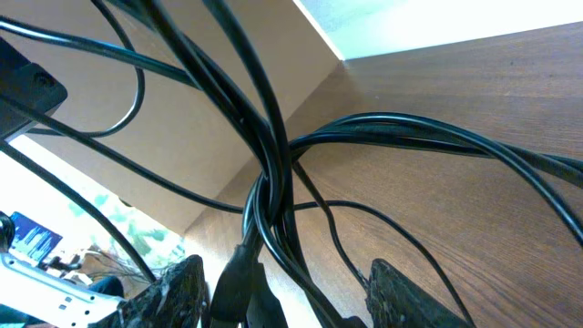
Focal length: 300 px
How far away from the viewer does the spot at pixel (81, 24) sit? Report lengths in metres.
0.750 m
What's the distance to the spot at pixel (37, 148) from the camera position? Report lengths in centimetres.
82.2 cm
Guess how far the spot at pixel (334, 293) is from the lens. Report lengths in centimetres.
39.9 cm
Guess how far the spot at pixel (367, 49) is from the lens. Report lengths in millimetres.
866 mm
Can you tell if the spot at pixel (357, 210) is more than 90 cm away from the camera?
no
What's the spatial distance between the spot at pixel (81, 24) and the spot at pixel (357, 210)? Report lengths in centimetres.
82.0 cm
